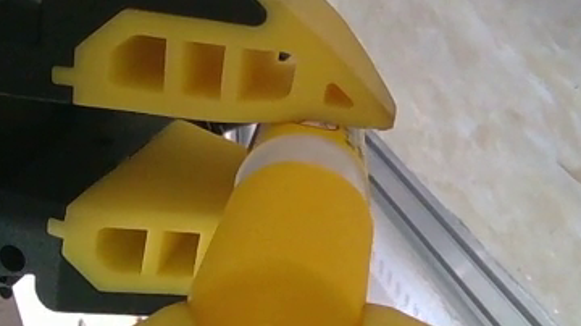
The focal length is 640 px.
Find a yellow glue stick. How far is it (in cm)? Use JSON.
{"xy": [280, 286], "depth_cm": 8.3}
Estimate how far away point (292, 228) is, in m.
0.09
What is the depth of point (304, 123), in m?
0.12
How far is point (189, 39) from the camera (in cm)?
11.6
